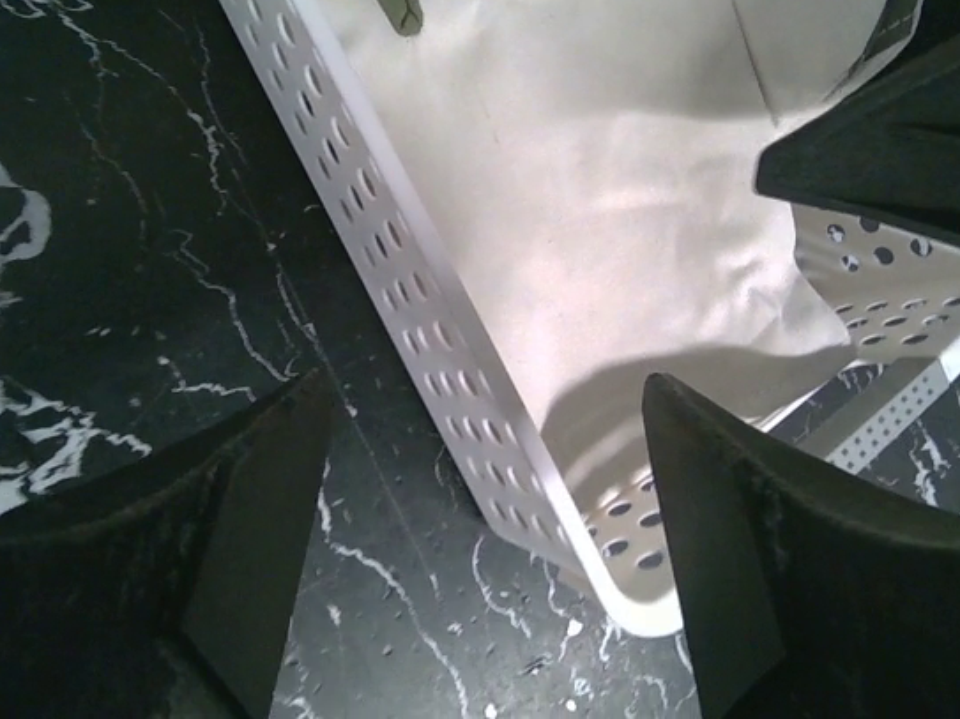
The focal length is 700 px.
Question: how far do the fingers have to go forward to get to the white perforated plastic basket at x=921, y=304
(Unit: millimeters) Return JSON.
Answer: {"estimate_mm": 89}

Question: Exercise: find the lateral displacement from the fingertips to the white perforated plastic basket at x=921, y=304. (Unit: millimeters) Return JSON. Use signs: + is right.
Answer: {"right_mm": 166}

